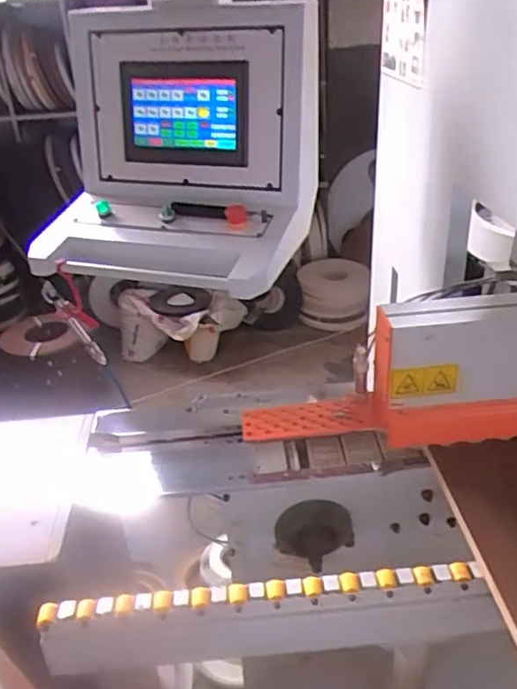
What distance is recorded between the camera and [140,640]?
79.6 cm

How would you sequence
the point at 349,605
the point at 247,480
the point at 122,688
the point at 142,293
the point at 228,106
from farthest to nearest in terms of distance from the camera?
the point at 142,293
the point at 122,688
the point at 228,106
the point at 247,480
the point at 349,605

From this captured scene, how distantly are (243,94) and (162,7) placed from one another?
210 mm

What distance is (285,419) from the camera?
971mm

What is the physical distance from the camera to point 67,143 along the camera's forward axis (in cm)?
272.1

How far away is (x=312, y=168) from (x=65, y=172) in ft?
6.248

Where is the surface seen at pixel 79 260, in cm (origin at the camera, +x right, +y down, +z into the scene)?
(-33.1, -15.5, 112.5)

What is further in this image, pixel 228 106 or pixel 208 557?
pixel 208 557

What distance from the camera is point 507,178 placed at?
135.2cm

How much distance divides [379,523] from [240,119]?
755mm

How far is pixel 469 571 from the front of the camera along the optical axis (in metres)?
0.808

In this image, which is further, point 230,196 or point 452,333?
point 230,196

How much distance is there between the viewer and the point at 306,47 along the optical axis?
100.4 centimetres

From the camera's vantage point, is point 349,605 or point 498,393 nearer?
point 349,605

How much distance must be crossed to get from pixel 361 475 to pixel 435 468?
0.118m

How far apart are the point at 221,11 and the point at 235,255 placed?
0.413m

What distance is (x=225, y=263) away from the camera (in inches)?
41.21

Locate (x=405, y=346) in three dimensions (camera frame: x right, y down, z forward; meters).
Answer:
(0.219, 0.003, 0.910)

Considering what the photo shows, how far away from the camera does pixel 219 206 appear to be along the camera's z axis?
1137mm

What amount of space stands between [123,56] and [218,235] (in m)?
0.383

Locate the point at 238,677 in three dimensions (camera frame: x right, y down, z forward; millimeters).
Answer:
(-51, 850, 1562)

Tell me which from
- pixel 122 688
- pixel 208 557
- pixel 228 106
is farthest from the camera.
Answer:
pixel 208 557

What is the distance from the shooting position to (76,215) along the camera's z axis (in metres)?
1.184
